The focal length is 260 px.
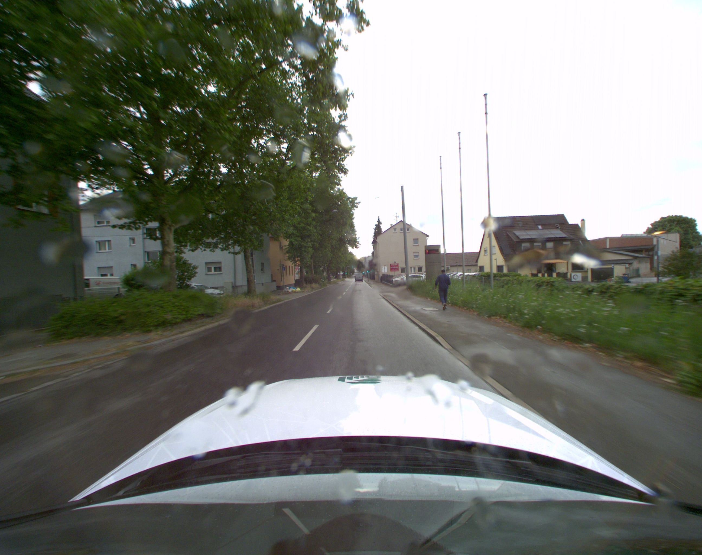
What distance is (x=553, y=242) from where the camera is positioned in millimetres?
38741

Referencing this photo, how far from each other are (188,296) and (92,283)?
1478cm

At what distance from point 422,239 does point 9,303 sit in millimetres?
53803

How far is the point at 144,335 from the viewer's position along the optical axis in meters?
6.68

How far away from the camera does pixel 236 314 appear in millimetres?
10558

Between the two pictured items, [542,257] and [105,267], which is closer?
[105,267]

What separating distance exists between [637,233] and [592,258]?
38310mm

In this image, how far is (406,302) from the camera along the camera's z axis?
46.6 ft

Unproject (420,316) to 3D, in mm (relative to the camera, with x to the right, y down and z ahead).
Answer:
(2277, 1407, 9320)

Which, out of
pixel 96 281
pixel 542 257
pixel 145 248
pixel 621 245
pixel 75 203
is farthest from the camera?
pixel 621 245

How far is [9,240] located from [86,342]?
9.50 m

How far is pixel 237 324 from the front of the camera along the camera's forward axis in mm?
8928

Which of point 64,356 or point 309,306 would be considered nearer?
point 64,356

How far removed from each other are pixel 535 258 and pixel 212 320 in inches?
1664

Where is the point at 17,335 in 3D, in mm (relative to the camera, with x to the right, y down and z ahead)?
(-11550, 2003, 8965)

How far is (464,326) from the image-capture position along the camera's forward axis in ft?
23.7

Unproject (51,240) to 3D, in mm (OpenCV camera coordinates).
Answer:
(-14444, -1649, 12444)

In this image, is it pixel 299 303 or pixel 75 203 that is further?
pixel 299 303

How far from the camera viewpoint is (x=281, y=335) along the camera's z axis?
7029 millimetres

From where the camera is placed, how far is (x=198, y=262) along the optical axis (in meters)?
26.1

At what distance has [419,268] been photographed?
6179cm

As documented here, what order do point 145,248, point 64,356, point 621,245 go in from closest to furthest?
point 64,356 < point 145,248 < point 621,245

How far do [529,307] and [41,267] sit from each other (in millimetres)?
19742
